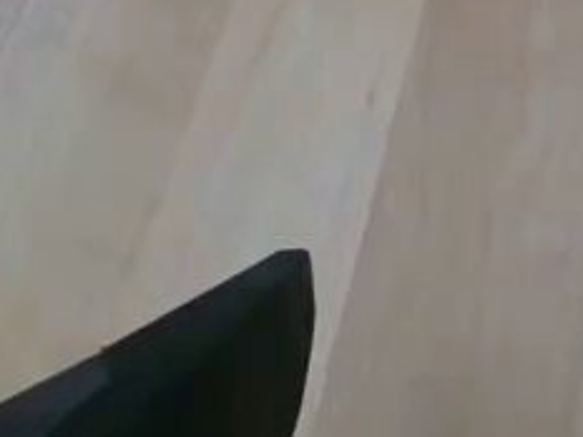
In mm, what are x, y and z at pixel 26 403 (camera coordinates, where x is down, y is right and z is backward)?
(15, -21, -75)

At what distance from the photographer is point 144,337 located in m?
0.087

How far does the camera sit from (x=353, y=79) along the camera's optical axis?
0.177 metres

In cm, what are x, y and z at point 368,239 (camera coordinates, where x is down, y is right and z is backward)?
(0.4, 1.5, -16.3)

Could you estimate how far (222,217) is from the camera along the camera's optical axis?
176 millimetres

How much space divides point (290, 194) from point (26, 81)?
0.249ft

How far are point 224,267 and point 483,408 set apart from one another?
0.195ft

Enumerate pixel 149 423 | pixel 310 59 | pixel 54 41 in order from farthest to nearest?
pixel 54 41
pixel 310 59
pixel 149 423

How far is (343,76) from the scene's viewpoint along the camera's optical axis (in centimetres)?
17.8

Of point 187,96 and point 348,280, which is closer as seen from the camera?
point 348,280

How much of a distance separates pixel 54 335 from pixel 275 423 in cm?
9.4

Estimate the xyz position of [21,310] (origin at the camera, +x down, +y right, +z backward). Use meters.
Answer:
(0.018, -0.054, -0.186)

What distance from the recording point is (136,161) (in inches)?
7.44

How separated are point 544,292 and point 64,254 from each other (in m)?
0.101

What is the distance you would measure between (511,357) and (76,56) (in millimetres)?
125

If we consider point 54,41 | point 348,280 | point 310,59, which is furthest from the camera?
point 54,41

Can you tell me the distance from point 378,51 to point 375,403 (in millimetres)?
75

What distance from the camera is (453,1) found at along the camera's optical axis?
0.174 meters

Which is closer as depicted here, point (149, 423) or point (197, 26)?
point (149, 423)

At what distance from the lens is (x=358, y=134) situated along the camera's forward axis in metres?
0.172

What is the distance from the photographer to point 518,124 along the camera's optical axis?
6.27 inches

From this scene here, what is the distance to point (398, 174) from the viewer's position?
165 millimetres
